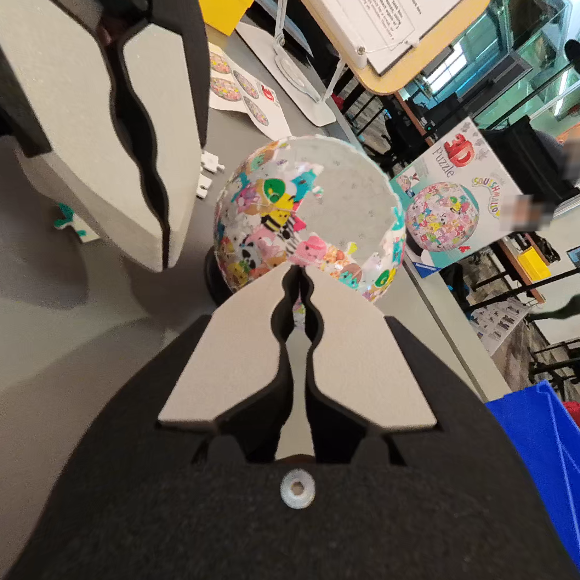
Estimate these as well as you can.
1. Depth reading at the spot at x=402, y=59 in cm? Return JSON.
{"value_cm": 44.0}
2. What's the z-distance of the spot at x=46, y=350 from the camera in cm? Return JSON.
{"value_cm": 14.0}
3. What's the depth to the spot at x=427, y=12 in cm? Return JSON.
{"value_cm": 42.2}
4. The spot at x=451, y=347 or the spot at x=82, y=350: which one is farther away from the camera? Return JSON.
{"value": "spot at x=451, y=347"}
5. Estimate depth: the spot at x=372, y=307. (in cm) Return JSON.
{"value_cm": 9.8}
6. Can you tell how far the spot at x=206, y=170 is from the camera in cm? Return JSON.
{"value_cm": 27.7}
